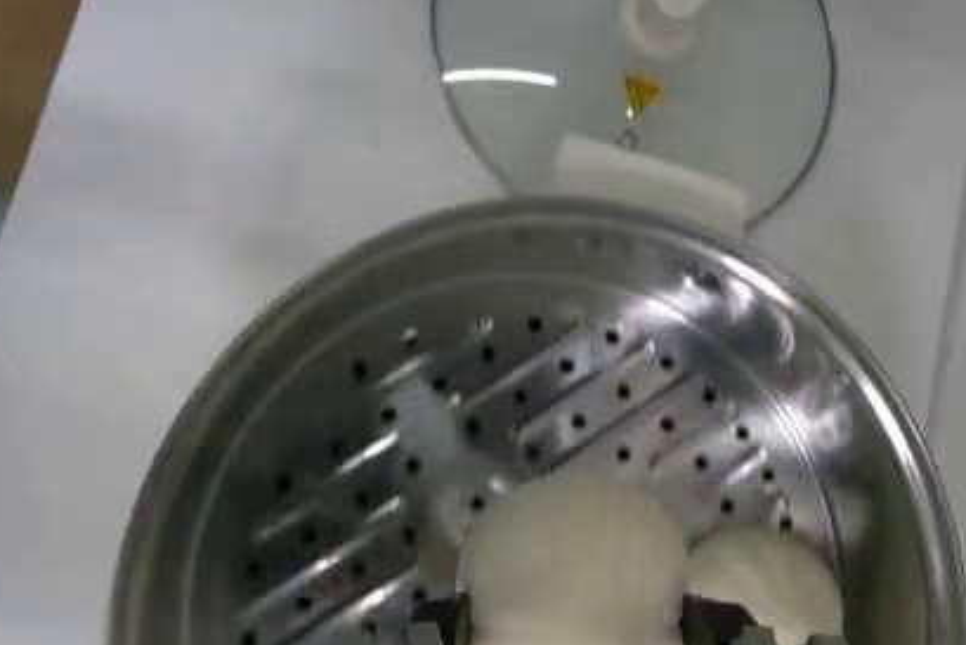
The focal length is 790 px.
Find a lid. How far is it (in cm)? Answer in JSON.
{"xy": [681, 76], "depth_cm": 53.9}
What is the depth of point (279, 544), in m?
0.31
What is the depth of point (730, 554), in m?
0.32
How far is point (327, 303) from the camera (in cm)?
27.8
